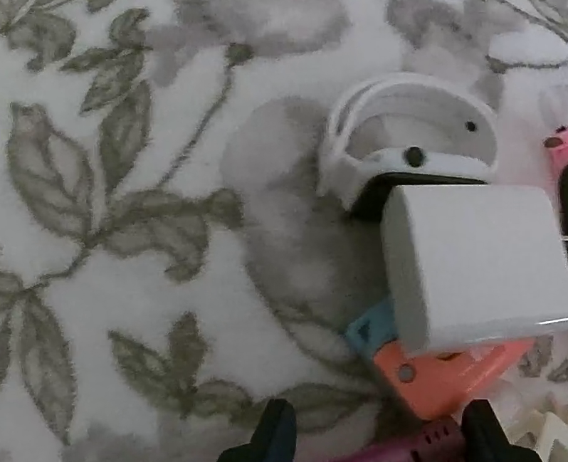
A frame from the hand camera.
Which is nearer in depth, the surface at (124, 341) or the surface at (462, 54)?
the surface at (124, 341)

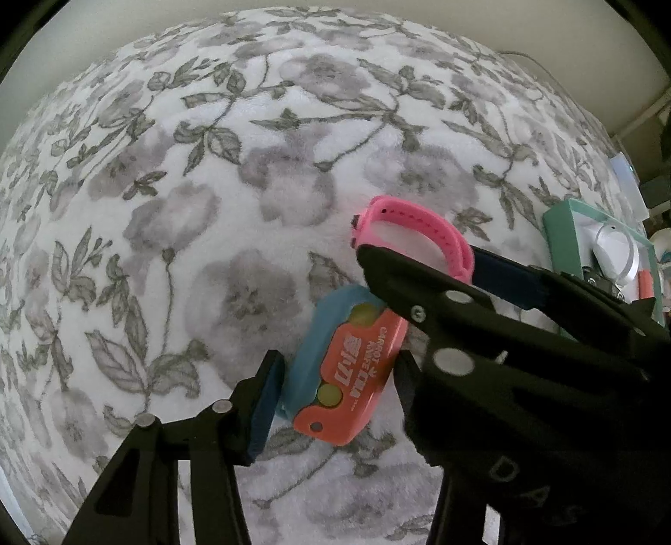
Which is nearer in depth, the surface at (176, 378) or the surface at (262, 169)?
the surface at (176, 378)

